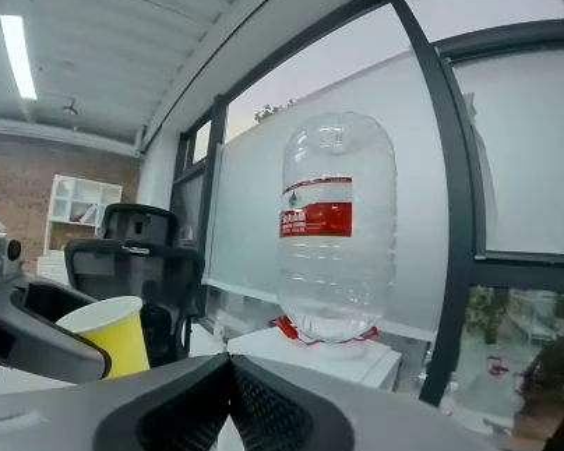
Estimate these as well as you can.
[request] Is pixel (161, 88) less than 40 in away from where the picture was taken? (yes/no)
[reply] No.
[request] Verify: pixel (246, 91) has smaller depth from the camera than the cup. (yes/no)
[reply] No.
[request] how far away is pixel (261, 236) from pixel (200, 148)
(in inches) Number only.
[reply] 63.8
